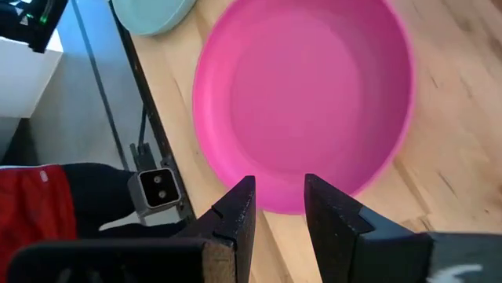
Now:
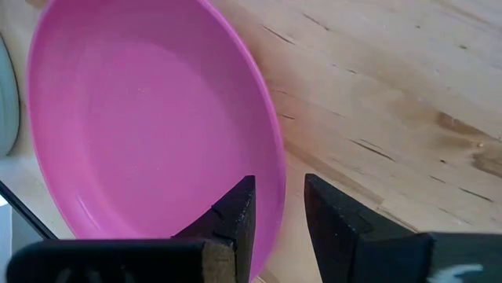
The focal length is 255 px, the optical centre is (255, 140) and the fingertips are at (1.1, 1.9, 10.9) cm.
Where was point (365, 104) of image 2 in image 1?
[461, 153]
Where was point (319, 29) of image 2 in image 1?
[464, 93]
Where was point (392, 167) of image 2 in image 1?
[449, 198]
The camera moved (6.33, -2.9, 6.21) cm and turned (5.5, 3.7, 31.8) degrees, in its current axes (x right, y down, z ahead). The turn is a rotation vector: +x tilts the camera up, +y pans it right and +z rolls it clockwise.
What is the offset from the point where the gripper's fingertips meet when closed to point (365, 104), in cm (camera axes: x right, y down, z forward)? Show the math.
Match in image 1: (461, 153)
Lens distortion: small
Corrected for the turn = (461, 153) rotated by (-5.5, -3.7, -31.8) degrees = (418, 75)
Parallax in x = 418 - 365 = 53 px
Pixels from centre = 418 - 255 = 163 px
Depth = (focal length * move right - pixels from centre * move ahead) / parallax = (255 * 6.33 - 163 * 6.21) / 53 = (1614.15 - 1012.23) / 53 = 601.92 / 53 = 11.4 cm
Right of the camera = (x - centre x) * depth / focal length = (365 - 255) * 11.4 / 255 = 4.9 cm
Down from the camera = (y - centre y) * depth / focal length = (104 - 140) * 11.4 / 255 = -1.6 cm
Offset = (right, down, depth) - fingertips = (4.9, -1.6, 11.4) - (1.1, 1.9, 10.9) = (3.8, -3.5, 0.5) cm
Between the fingers? no
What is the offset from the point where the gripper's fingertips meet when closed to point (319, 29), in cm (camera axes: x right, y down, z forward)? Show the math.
Match in image 1: (464, 93)
Lens distortion: small
Corrected for the turn = (464, 93) rotated by (-5.5, -3.7, -31.8) degrees = (388, 27)
Parallax in x = 388 - 319 = 69 px
Pixels from centre = 388 - 255 = 133 px
Depth = (focal length * move right - pixels from centre * move ahead) / parallax = (255 * 6.33 - 133 * 6.21) / 69 = (1614.15 - 825.93) / 69 = 788.22 / 69 = 11.4 cm
Right of the camera = (x - centre x) * depth / focal length = (319 - 255) * 11.4 / 255 = 2.9 cm
Down from the camera = (y - centre y) * depth / focal length = (29 - 140) * 11.4 / 255 = -5.0 cm
Offset = (right, down, depth) - fingertips = (2.9, -5.0, 11.4) - (1.1, 1.9, 10.9) = (1.8, -6.9, 0.5) cm
Between the fingers? no
